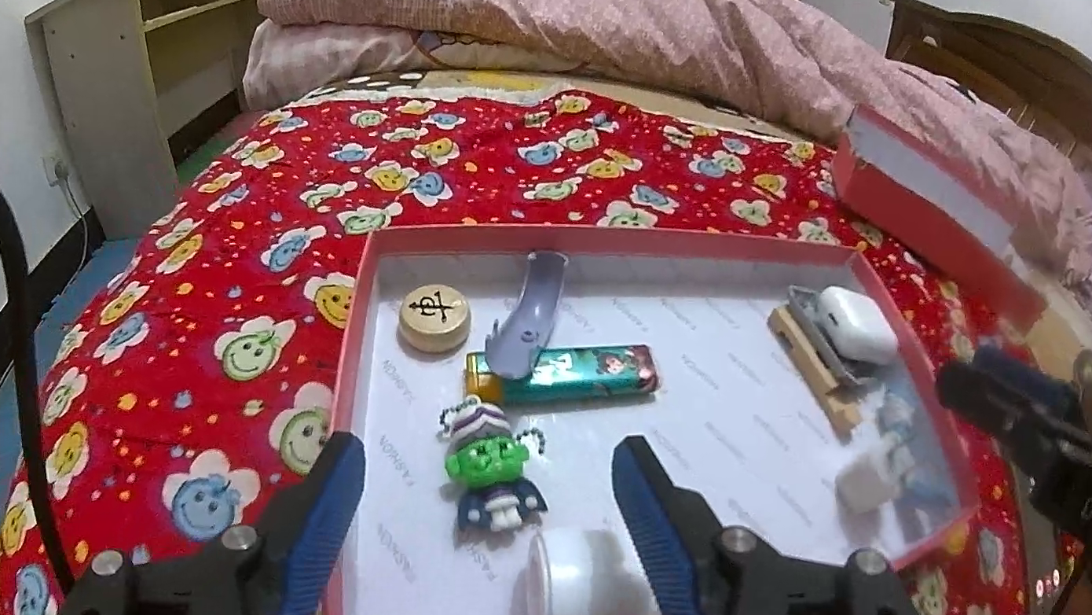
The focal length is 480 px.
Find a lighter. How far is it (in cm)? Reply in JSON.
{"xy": [568, 375], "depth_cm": 18.7}
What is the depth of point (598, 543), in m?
0.121
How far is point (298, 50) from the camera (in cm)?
58.7
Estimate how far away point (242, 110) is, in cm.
187.0
